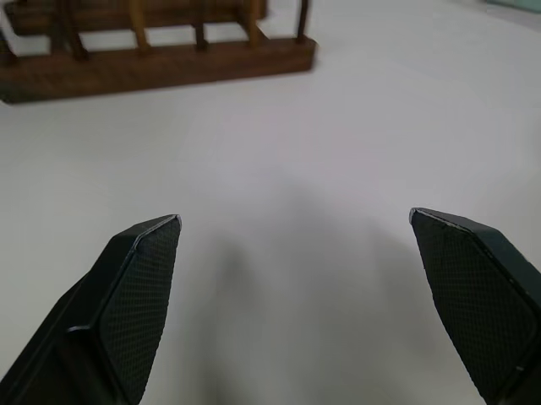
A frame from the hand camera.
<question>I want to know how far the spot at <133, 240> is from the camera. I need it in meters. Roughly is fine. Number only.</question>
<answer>0.07</answer>
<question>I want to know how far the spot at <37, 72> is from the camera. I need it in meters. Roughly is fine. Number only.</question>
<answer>0.20</answer>
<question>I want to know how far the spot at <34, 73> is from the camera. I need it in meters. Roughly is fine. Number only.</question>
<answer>0.20</answer>
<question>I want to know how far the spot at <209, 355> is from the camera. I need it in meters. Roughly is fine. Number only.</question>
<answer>0.11</answer>
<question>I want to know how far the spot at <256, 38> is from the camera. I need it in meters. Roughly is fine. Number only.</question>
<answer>0.24</answer>
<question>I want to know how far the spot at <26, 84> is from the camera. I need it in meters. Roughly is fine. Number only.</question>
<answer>0.21</answer>
